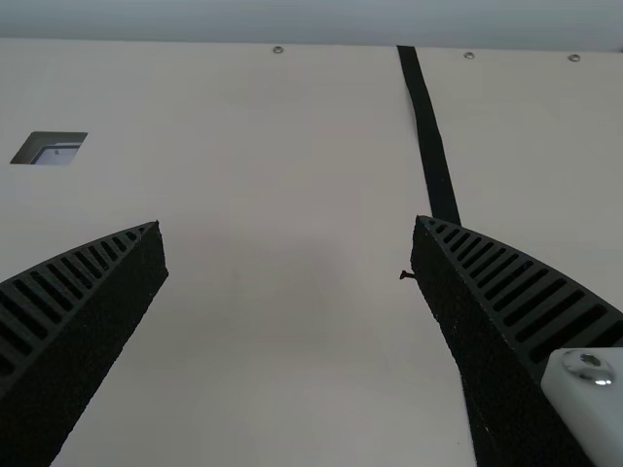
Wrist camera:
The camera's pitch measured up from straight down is 36°.
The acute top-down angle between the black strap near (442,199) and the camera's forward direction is 1°.
